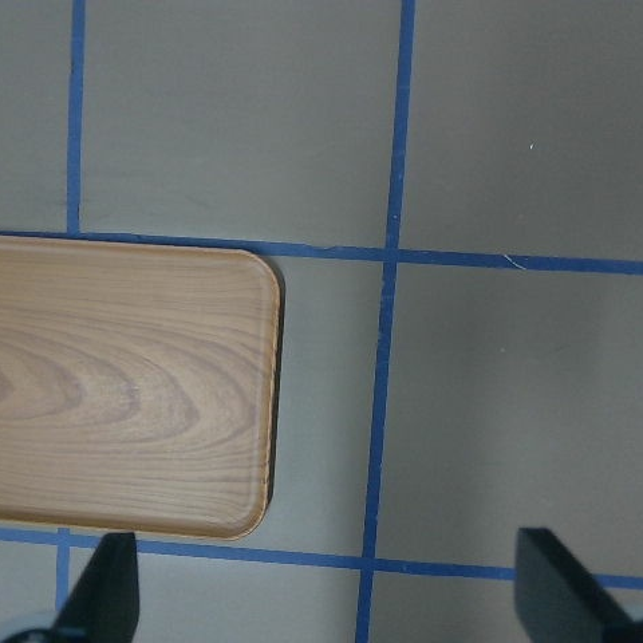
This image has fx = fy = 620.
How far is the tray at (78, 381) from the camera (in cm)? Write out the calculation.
Physical span: about 22.5 cm
Edges: (66, 523), (84, 241)
Apparent span = sqrt((84 - 66)^2 + (523 - 241)^2) = 283 px
Distance from the camera = focal length * physical span / apparent span = 620 * 22.5 / 283 = 49.3 cm
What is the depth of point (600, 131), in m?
0.455
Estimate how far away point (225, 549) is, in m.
0.494
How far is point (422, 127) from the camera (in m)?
0.461
